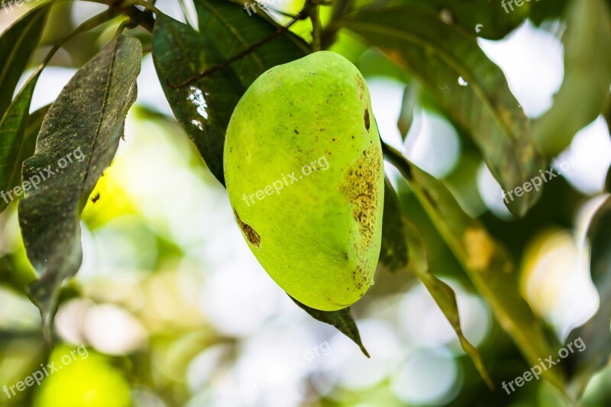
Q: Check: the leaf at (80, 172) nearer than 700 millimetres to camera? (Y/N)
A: Y
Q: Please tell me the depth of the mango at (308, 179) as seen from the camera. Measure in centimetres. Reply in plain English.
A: The range from the camera to the mango at (308, 179) is 45.0 centimetres.
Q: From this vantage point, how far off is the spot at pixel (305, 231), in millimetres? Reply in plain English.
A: The camera is separated from the spot at pixel (305, 231) by 452 millimetres.
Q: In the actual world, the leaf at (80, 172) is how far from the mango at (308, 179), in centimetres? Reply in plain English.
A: The distance of the leaf at (80, 172) from the mango at (308, 179) is about 9.8 centimetres.
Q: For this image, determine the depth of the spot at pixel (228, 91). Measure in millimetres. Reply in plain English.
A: From where the picture was taken, the spot at pixel (228, 91) is about 543 millimetres away.
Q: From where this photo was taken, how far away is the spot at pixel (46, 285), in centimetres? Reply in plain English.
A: The distance between the lens and the spot at pixel (46, 285) is 41.0 centimetres.
